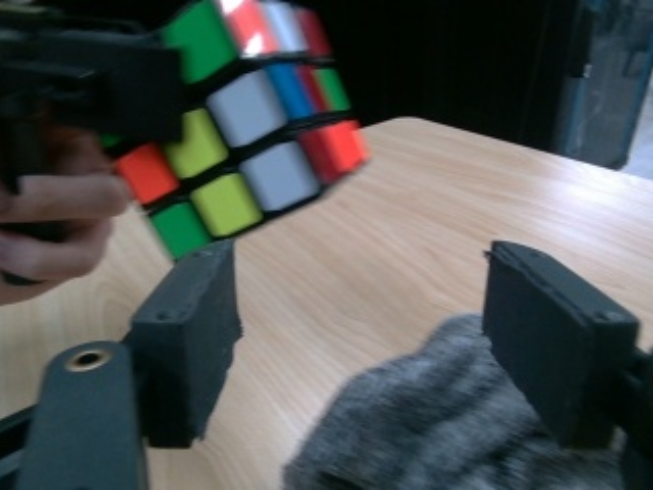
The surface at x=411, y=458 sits 16.1 centimeters from the camera.
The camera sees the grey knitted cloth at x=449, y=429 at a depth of 16.0 centimeters.
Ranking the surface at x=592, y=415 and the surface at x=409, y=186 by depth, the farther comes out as the surface at x=409, y=186.
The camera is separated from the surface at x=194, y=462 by 21.6 centimeters.
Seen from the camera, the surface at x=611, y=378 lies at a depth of 6.9 centimeters.
